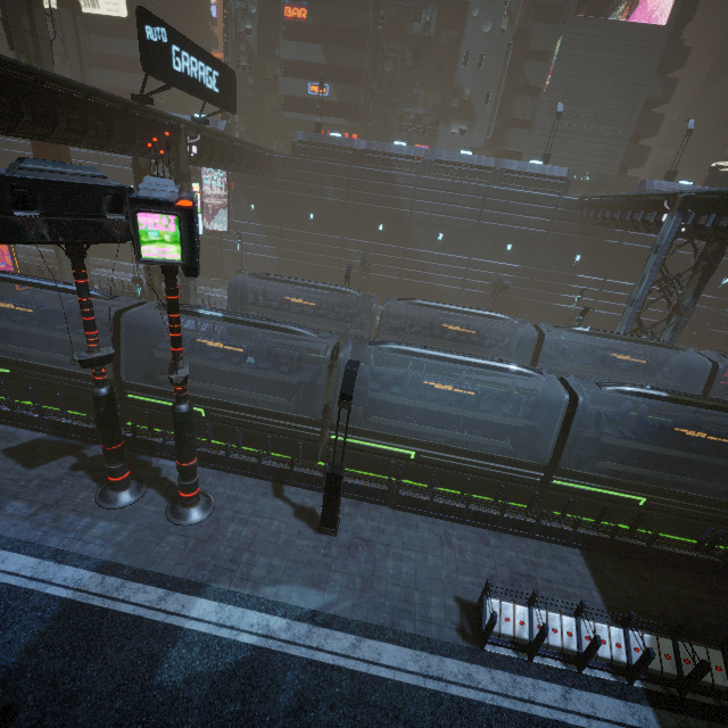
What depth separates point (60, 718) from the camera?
705 centimetres

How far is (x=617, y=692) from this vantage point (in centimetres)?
872

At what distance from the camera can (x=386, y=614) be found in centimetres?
962

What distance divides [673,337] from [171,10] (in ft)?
204

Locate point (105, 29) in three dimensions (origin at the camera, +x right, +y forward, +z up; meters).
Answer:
(-29.28, 41.19, 37.91)

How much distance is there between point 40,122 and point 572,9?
1750 inches

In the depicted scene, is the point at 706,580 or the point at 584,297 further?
the point at 584,297

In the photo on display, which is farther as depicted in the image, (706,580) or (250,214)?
(250,214)

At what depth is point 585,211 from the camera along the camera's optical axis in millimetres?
29156

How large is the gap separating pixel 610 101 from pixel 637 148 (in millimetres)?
6950

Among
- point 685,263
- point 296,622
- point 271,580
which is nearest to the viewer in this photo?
point 296,622

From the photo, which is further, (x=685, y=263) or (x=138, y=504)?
(x=685, y=263)

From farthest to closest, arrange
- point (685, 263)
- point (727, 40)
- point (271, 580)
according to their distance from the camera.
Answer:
point (727, 40), point (685, 263), point (271, 580)

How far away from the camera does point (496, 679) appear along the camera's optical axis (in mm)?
8617

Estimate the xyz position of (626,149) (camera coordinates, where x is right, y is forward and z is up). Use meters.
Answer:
(28.68, 39.81, 23.45)

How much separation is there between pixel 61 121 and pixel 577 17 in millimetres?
43891

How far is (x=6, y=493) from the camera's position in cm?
1139

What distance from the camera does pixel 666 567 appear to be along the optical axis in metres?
12.2

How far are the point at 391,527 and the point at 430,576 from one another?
76.1 inches

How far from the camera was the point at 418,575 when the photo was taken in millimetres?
10766

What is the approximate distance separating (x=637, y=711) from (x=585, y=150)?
4543cm

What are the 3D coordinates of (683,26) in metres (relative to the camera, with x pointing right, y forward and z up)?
(31.25, 35.66, 33.04)

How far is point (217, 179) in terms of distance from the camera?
33.7 meters
